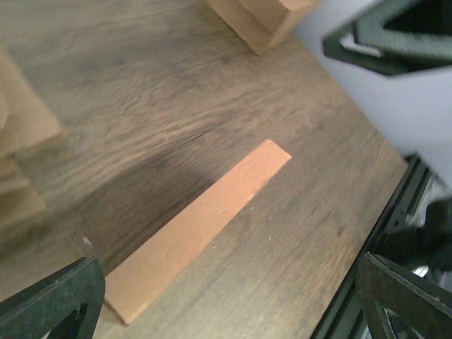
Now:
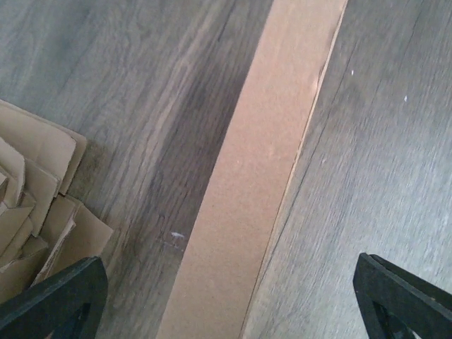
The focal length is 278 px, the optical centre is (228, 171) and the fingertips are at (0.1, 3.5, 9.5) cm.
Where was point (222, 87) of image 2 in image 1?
[178, 167]
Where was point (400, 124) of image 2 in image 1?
[261, 250]
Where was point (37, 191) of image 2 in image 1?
[0, 139]
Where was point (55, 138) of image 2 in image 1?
[42, 115]
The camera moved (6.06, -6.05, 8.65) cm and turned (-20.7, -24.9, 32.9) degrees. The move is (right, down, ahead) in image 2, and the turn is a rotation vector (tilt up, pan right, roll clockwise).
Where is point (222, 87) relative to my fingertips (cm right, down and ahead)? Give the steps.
Same point in image 1: (178, 167)
Lens distortion: small
Without the rotation = (178, 167) rotated by (20.7, 24.9, -32.9) degrees = (272, 60)
Disparity in x = 272 - 222 = 50 px
Pixels from centre = 272 - 228 = 44 px
Depth = (focal length * move right - pixels from centre * move ahead) / disparity = (278 * 6.06 - 44 * 8.65) / 50 = (1684.68 - 380.6) / 50 = 1304.08 / 50 = 26.1 cm
Right of the camera = (x - centre x) * depth / focal length = (222 - 228) * 26.1 / 278 = -0.6 cm
Down from the camera = (y - centre y) * depth / focal length = (87 - 171) * 26.1 / 278 = -7.9 cm
From the fingertips = (right, down, depth) - fingertips = (-0.6, -7.9, 26.1) - (0.1, 3.5, 9.5) = (-0.7, -11.4, 16.6) cm
Would closing now pinch that exact spot? no
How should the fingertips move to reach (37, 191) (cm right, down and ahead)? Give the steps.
Same point in image 1: (0, 139)
Lens distortion: small
Without the rotation = (0, 139) rotated by (20.7, 24.9, -32.9) degrees = (138, 132)
Disparity in x = 138 - 37 = 101 px
Pixels from centre = 138 - 228 = -90 px
Depth = (focal length * move right - pixels from centre * move ahead) / disparity = (278 * 6.06 - (-90) * 8.65) / 101 = (1684.68 - (-778.5)) / 101 = 2463.18 / 101 = 24.4 cm
Right of the camera ~ -17.0 cm
Down from the camera ~ 1.7 cm
From the fingertips = (right, down, depth) - fingertips = (-17.0, 1.7, 24.4) - (0.1, 3.5, 9.5) = (-17.1, -1.8, 14.9) cm
Would closing now pinch that exact spot? no
